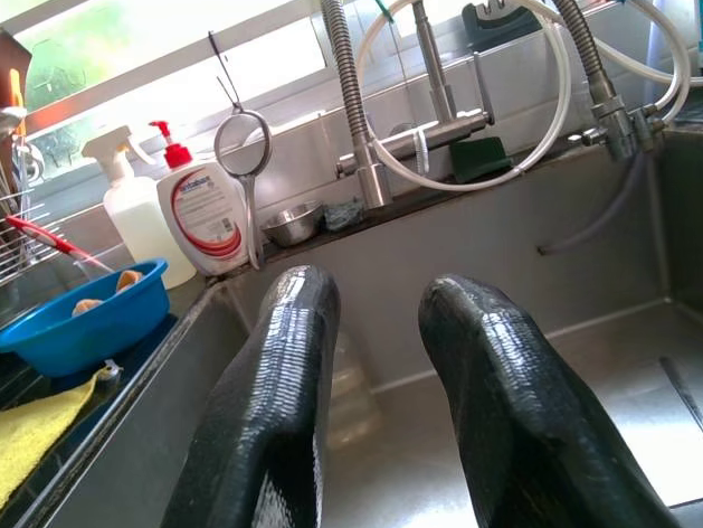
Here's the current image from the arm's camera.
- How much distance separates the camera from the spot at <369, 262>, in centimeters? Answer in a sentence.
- From the viewpoint of this photo, the spot at <369, 262> is 53.4 cm away.
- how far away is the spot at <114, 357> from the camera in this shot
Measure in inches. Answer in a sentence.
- From the viewpoint of this photo, the spot at <114, 357> is 16.0 in away.
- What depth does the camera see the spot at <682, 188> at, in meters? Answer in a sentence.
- Along the camera's viewing axis, the spot at <682, 188> is 0.452 m out.
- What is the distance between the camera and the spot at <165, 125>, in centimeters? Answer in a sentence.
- The range from the camera to the spot at <165, 125> is 50.8 cm.
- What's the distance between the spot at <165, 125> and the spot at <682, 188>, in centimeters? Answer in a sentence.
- Taking depth into account, the spot at <165, 125> and the spot at <682, 188> are 55.3 cm apart.
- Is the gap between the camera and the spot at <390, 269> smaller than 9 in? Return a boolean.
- False
